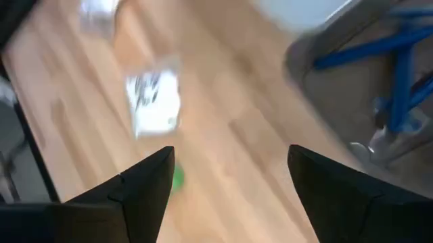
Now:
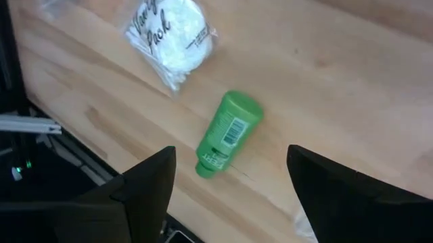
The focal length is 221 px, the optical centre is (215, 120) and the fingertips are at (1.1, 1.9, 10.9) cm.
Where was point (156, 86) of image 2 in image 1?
[124, 122]
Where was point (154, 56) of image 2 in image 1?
[136, 110]
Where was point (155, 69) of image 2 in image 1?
[131, 112]
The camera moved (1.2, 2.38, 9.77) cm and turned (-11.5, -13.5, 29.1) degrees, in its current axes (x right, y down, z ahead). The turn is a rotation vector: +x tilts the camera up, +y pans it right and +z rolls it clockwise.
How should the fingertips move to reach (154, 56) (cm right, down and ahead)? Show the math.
Match in image 1: (136, 110)
Lens distortion: small
Without the rotation = (136, 110) rotated by (11.5, 13.5, -29.1) degrees = (183, 94)
Disparity in y = 94 − 56 = 38 px
Pixels from centre = 94 − 120 = -26 px
Depth = (focal length × move down − pixels from centre × move ahead) ÷ disparity = (221 × 2.38 − (-26) × 9.77) ÷ 38 = (525.98 − (-254.02)) ÷ 38 = 780 ÷ 38 = 20.5 cm
Right of the camera = (x − centre x) × depth ÷ focal length = (154 − 215) × 20.5 ÷ 221 = -5.7 cm
Down from the camera = (y − centre y) × depth ÷ focal length = (56 − 120) × 20.5 ÷ 221 = -5.9 cm
From the fingertips = (right, down, depth) − fingertips = (-5.7, -5.9, 20.5) − (1.1, 1.9, 10.9) = (-6.8, -7.8, 9.6) cm
Between the fingers? no
